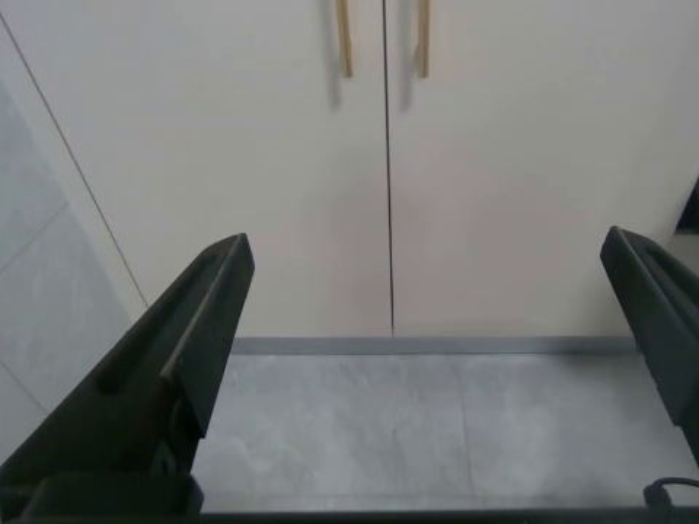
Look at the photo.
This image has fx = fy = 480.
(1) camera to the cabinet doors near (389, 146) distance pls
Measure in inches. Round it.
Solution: The camera is 23 in from the cabinet doors near (389, 146).
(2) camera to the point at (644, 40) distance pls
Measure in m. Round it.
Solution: That's 0.48 m.
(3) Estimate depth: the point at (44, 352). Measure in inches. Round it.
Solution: It's roughly 26 in from the lens.
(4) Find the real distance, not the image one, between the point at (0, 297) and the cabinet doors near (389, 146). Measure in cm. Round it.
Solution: About 49 cm, straight-line.
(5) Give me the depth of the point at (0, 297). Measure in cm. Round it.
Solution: The camera is 59 cm from the point at (0, 297).
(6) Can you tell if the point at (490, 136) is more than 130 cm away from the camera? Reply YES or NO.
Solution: NO
